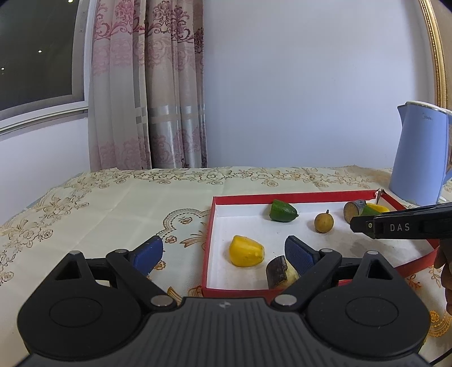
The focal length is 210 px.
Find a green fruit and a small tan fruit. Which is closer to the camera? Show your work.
Green fruit: at (281, 212), depth ≈ 30.1 cm
Small tan fruit: at (324, 222), depth ≈ 27.1 cm
Compare the depths: 27.1 < 30.1
Closer to the camera: small tan fruit
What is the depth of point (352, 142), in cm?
93.4
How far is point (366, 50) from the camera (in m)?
0.686
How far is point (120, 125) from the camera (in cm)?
71.5
